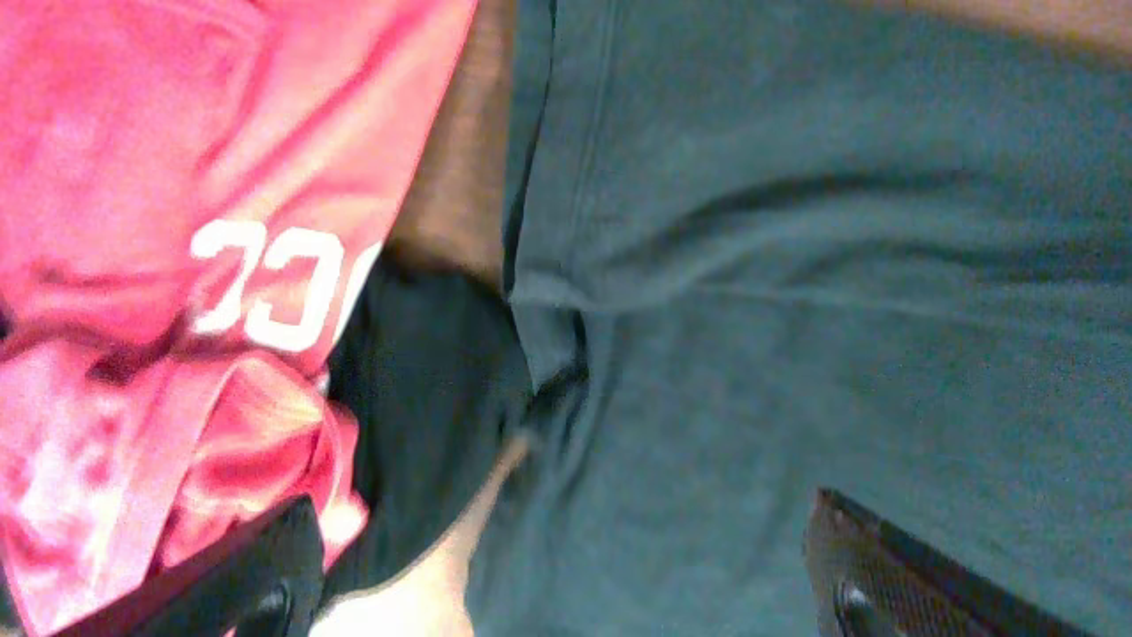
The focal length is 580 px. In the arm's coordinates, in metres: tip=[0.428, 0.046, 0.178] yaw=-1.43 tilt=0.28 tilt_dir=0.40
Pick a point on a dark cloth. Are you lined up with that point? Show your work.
Dark cloth: at (430, 381)
Spot straight below the gripper: (593, 321)
Gap right in the image ≈ -0.075 m
Gap up in the image ≈ -0.028 m
Image right, in the arm's axes = (cos(yaw), sin(yaw)) = (cos(-1.43), sin(-1.43)) = (0.140, -0.990)
Image up, in the arm's axes = (-sin(yaw), cos(yaw)) = (0.990, 0.140)
Move = gap right * image right + gap up * image up = -0.075 * (0.140, -0.990) + (-0.028) * (0.990, 0.140) = (-0.038, 0.070) m
Target = tip + move = (0.428, 0.046) + (-0.038, 0.070) = (0.390, 0.116) m
Length of the move = sqrt((-0.038)^2 + 0.070^2) = 0.080 m
Lined up (within 0.02 m)? 0.080 >= 0.02, so no
